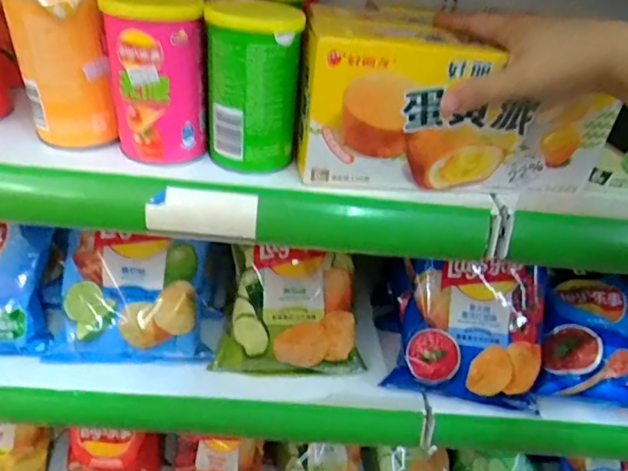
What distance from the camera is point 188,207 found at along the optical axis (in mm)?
365

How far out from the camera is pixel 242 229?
0.371 meters

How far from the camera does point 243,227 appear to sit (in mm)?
371

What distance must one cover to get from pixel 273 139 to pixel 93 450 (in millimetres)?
476

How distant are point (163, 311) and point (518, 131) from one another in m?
0.373

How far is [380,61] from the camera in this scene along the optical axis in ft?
1.084

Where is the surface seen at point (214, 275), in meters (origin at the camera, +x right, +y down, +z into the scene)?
(-0.120, 0.048, 0.605)

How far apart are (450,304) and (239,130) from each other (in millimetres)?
287

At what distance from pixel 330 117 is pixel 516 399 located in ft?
1.212

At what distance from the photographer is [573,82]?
1.013ft

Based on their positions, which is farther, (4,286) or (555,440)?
(555,440)

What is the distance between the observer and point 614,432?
542mm

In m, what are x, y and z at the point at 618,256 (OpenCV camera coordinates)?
(0.241, 0.017, 0.392)

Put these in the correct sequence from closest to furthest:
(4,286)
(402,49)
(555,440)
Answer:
(402,49)
(4,286)
(555,440)

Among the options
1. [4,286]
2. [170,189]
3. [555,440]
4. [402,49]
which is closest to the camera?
[402,49]

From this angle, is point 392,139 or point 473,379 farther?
point 473,379

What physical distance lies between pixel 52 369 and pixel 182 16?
0.391 m

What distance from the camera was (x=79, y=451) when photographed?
61.8cm

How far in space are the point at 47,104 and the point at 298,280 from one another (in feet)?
0.888

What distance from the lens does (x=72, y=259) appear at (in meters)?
0.530

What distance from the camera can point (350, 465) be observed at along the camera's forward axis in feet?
2.212

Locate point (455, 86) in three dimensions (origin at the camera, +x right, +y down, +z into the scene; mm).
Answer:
(98, -102, 341)
